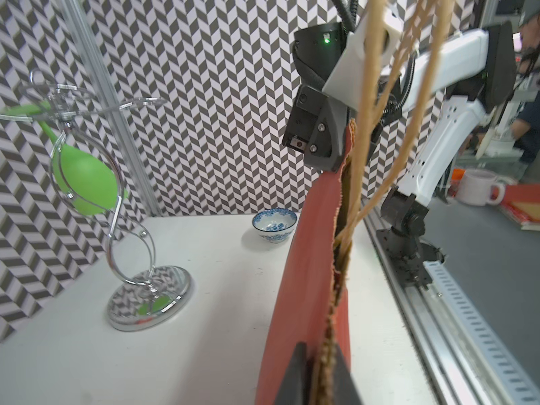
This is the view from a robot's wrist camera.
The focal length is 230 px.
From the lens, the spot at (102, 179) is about 444 millimeters away.
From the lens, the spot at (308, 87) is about 232 millimeters away.
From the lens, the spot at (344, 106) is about 226 millimeters away.
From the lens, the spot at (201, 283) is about 506 millimeters away.
